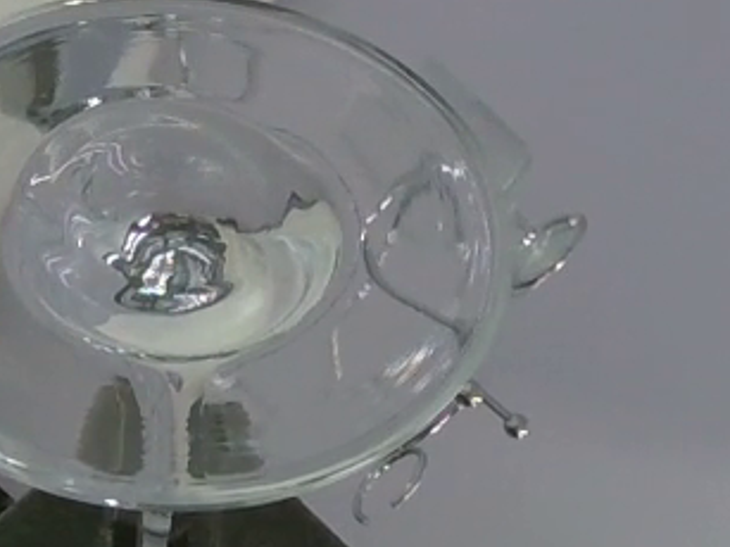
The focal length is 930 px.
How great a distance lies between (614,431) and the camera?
967mm

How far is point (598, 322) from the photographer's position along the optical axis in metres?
0.95

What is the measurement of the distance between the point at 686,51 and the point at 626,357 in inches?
11.62

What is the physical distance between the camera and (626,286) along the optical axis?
0.94 metres

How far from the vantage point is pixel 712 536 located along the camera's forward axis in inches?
39.03

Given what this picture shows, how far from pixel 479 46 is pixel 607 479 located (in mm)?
448

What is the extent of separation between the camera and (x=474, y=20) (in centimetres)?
89.3

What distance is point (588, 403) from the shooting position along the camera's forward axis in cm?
96.1

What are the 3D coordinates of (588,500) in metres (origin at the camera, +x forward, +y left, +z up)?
(0.978, -0.222, -0.230)

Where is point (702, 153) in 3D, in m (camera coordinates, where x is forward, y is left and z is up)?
(0.925, -0.313, 0.113)

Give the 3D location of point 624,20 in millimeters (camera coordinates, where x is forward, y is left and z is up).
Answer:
(902, -236, 234)

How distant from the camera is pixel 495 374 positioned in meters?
0.95

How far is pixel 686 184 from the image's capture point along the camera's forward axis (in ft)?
3.05

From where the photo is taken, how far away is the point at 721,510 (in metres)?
0.99
